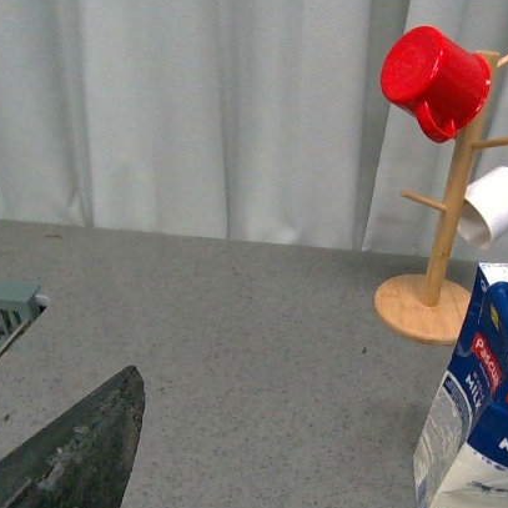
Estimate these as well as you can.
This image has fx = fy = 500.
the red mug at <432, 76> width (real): 9.4 cm
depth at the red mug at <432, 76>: 40.0 cm
